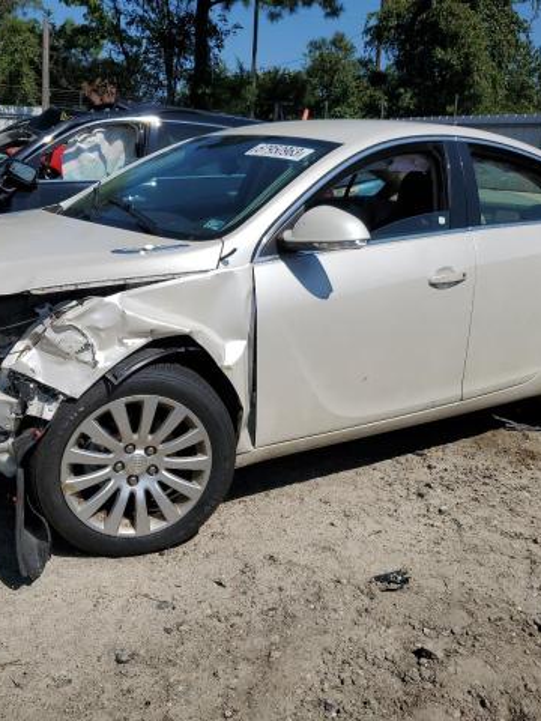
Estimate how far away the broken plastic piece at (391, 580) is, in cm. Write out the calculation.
Edges: (374, 584), (410, 575)
True size ≈ 14.7 cm
Size in the image = sqrt((410 - 374)^2 + (584 - 575)^2) = 37 px
Focal length ≈ 850 px
Depth = focal length * true size / size in the image = 850 * 14.7 / 37 = 337.7 cm
